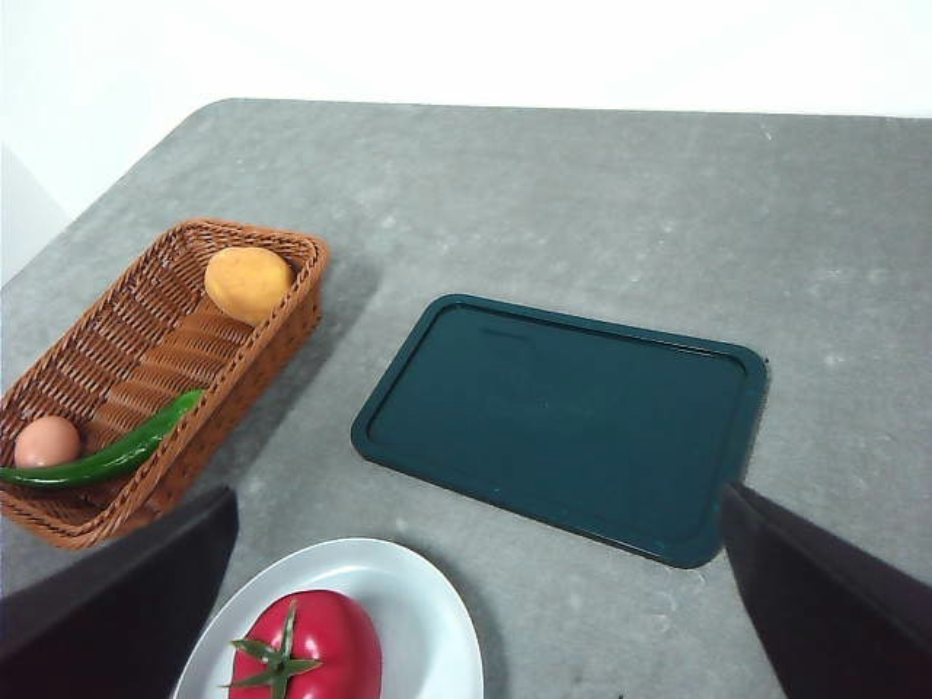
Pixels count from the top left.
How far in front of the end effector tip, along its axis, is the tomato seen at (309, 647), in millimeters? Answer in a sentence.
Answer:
The along-axis distance from the fingertips to the tomato seen at (309, 647) works out to 154 millimeters.
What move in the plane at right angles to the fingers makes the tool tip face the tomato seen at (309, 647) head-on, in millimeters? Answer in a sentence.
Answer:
The horizontal and vertical correction to target the tomato seen at (309, 647) is 86 millimeters to the left and 192 millimeters down.
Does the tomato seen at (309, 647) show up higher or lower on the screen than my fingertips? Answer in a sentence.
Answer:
In the photo, the tomato seen at (309, 647) appears lower than the fingertips.
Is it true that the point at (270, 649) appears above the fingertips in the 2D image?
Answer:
No.
